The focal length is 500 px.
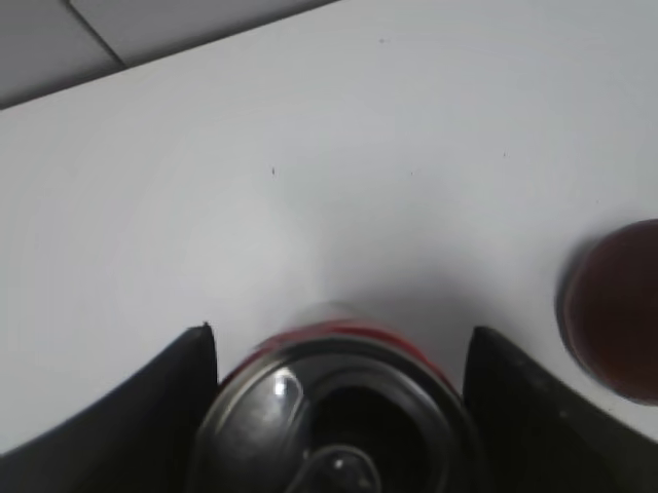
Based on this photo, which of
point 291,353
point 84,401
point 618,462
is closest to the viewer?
point 618,462

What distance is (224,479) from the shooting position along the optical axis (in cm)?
8.5

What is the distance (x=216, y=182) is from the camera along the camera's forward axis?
0.231 m

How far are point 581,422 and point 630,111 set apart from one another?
0.664ft

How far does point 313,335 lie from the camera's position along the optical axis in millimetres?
90

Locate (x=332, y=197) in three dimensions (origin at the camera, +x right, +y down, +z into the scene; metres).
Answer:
(0.000, -0.016, 0.231)

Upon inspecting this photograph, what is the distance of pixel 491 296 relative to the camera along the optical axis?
22.5 centimetres

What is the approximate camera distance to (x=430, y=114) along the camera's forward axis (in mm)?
235

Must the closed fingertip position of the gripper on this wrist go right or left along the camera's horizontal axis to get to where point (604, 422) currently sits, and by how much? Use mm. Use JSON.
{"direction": "right", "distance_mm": 40}

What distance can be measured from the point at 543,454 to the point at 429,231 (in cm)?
15.2

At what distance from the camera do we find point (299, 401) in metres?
0.088

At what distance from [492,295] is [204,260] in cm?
13.0

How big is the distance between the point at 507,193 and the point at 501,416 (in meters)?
0.149

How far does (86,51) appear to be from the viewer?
23.3cm

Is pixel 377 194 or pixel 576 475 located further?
pixel 377 194

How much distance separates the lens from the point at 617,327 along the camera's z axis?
17.8cm

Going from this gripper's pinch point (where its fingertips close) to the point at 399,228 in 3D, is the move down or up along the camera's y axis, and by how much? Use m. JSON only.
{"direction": "up", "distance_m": 0.034}

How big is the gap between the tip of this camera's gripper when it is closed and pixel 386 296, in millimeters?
107

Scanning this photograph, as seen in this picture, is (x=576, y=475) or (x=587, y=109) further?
(x=587, y=109)

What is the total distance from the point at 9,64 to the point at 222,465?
21.6 centimetres

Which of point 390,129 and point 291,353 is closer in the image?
point 291,353

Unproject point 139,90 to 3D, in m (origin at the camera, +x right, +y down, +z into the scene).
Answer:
(-0.090, -0.066, 0.236)

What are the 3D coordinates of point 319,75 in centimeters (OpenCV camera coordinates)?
(-0.6, -7.4, 23.8)

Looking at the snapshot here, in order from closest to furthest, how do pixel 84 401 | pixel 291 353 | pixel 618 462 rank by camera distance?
pixel 618 462
pixel 291 353
pixel 84 401

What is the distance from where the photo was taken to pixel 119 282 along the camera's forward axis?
22.6 centimetres

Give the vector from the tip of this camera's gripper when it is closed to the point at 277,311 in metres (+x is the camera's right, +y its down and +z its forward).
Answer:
(-0.027, 0.003, 0.104)

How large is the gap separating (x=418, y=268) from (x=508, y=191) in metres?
0.054
